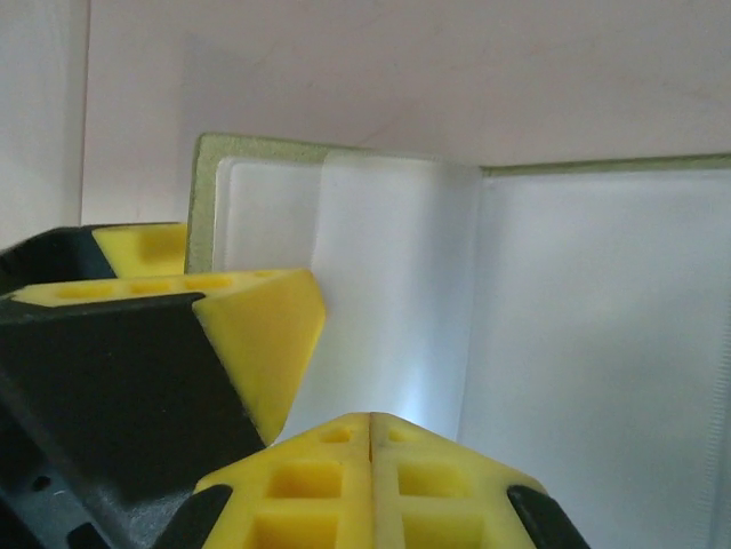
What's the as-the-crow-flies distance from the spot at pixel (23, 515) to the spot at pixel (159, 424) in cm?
3.2cm
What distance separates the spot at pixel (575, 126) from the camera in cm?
11.7cm
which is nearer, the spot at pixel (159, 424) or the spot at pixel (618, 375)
The spot at pixel (159, 424)
